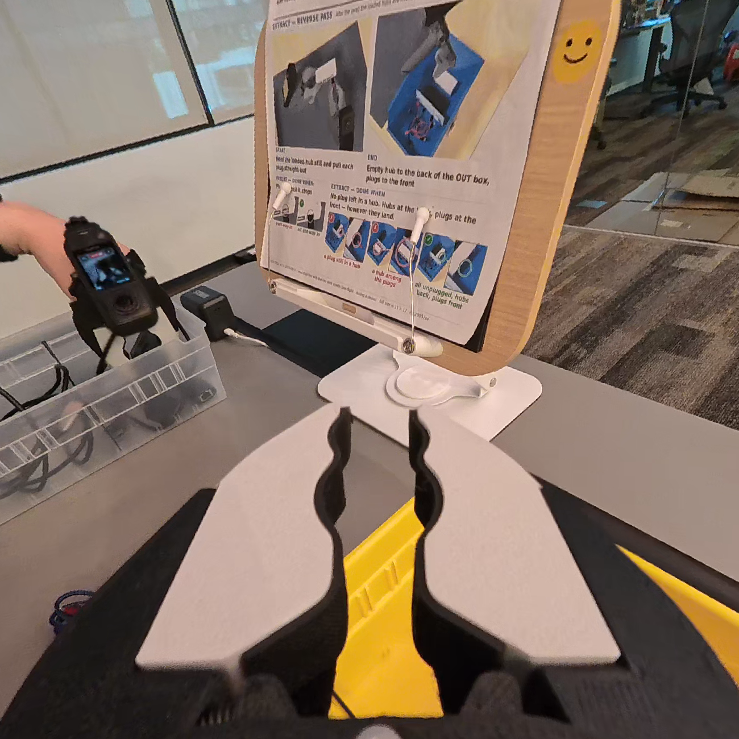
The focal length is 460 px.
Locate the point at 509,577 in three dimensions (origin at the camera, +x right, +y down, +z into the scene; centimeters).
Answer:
(2.3, 3.5, 7.0)

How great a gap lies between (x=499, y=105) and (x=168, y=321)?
1.429 ft

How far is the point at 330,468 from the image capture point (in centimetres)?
9.9

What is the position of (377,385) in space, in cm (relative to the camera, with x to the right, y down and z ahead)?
(1.0, 2.5, 54.4)

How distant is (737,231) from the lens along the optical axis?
236.6cm

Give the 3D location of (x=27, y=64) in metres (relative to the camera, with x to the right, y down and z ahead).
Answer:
(-1.613, -1.393, 2.475)

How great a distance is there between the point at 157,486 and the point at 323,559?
0.453 m

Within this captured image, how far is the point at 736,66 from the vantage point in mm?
5406

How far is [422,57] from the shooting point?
32.5 cm

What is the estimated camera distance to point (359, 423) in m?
0.496

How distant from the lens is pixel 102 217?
2737mm

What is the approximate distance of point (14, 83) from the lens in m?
2.456

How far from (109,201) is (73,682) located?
3.162m

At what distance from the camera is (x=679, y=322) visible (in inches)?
71.27

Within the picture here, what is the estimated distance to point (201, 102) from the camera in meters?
3.015

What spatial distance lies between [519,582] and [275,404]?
50.3 cm

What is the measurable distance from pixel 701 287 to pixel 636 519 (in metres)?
2.097
